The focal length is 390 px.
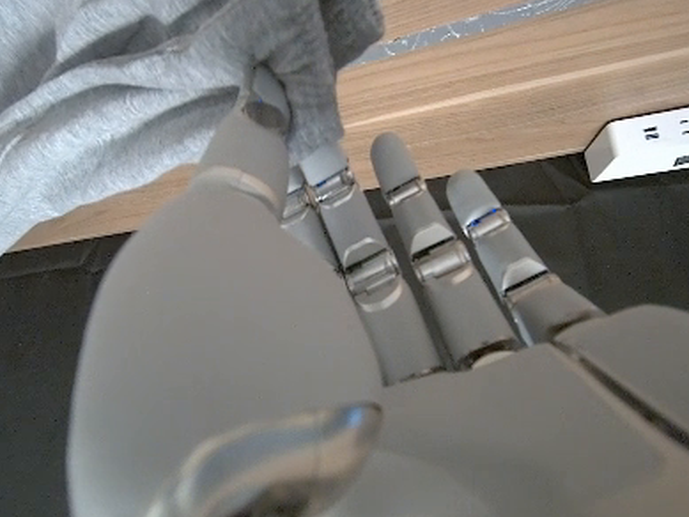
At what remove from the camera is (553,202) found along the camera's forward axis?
1.906 feet

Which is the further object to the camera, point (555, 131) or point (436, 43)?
point (555, 131)

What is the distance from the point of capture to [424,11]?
1.131ft

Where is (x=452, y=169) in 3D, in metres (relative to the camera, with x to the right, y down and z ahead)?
(0.155, -0.119, 0.604)

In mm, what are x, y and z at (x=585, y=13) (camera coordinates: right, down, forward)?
(201, -190, 368)

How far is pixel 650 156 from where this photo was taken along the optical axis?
1.709ft

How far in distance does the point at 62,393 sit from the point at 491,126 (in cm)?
78.1

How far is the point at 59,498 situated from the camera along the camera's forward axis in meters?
0.585

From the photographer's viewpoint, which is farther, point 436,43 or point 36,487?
point 36,487

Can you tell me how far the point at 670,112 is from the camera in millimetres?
510

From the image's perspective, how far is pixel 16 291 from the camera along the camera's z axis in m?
0.724

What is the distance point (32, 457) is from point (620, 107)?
0.993 m

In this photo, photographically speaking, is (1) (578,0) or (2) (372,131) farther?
(2) (372,131)

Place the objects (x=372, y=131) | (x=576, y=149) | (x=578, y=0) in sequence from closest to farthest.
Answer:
1. (x=578, y=0)
2. (x=372, y=131)
3. (x=576, y=149)

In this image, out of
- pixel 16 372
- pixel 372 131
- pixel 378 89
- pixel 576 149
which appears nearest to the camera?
pixel 378 89

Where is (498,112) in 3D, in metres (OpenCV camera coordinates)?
(0.175, -0.154, 0.487)

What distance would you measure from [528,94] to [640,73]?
0.105 meters

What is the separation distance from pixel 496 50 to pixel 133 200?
51.9 centimetres

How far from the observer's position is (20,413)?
64.5 cm

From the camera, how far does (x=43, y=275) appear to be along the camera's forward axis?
2.365ft

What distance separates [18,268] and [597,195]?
40.31 inches

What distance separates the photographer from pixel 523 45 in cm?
39.4

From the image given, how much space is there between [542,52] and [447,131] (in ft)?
0.419
